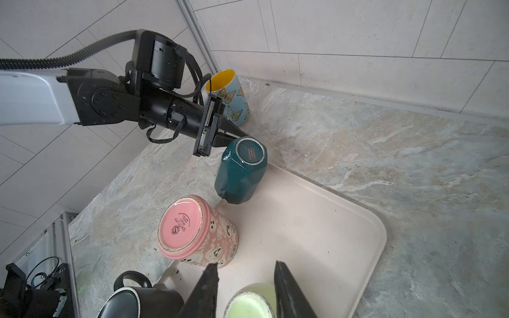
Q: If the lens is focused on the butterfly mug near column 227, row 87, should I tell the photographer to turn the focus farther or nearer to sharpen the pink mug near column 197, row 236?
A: Nearer.
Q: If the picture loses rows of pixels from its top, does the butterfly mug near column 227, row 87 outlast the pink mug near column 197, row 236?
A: No.
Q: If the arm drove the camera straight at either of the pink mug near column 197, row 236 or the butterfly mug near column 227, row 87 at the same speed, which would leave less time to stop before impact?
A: The pink mug.
